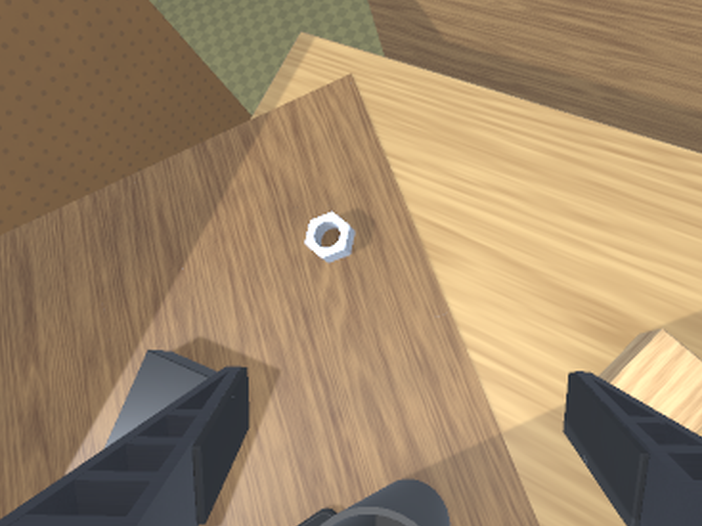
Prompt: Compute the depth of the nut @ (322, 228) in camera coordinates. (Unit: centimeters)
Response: 36.4 centimeters

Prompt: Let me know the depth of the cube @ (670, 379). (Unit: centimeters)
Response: 25.0 centimeters

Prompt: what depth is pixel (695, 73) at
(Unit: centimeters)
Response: 39.3 centimeters

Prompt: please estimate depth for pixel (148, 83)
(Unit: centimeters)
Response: 60.4 centimeters

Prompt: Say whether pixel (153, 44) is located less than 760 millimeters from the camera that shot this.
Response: Yes

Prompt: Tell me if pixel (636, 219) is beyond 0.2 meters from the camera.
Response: Yes

